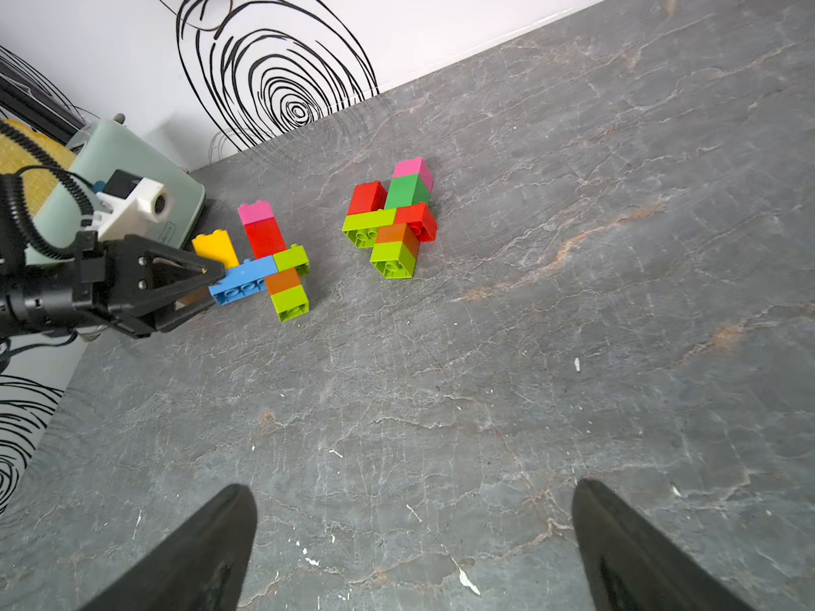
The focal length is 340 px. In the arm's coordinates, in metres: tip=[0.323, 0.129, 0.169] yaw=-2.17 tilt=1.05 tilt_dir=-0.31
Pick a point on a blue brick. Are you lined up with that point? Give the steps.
Blue brick: at (243, 281)
Spot straight below the gripper: (526, 508)
Error right in the picture ≈ -0.228 m
Error up in the picture ≈ 0.180 m
Picture right, in the arm's axes = (cos(yaw), sin(yaw)) = (cos(-2.17), sin(-2.17)) = (-0.564, -0.826)
Picture up, in the arm's axes = (-sin(yaw), cos(yaw)) = (0.826, -0.564)
Move = error right · picture right + error up · picture up = -0.228 · (-0.564, -0.826) + 0.180 · (0.826, -0.564) = (0.277, 0.087) m
Goal = tip + move = (0.323, 0.129) + (0.277, 0.087) = (0.600, 0.216) m
Length of the move = √(0.277² + 0.087²) = 0.290 m
Lined up (within 0.02 m)? 0.290 ≥ 0.02, so no
